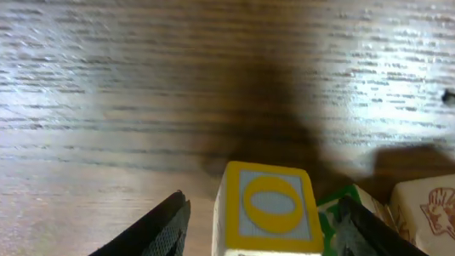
### wrist view, how much up or down to line the jaws with the yellow-O block at pixel [267, 201]? Tell me briefly.
Looks like 1.1 centimetres up.

